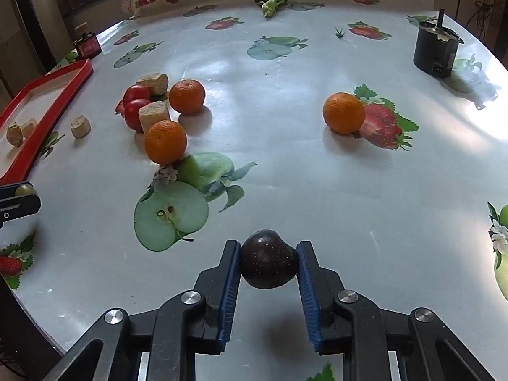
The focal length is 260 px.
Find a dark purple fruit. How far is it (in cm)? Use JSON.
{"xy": [270, 261], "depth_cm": 10.6}
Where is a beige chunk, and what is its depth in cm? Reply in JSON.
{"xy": [151, 113], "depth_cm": 20.3}
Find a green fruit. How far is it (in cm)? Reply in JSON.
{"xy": [174, 211], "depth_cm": 17.5}
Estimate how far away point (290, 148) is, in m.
0.202
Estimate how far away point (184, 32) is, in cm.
42.6
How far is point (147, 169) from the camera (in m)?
0.203
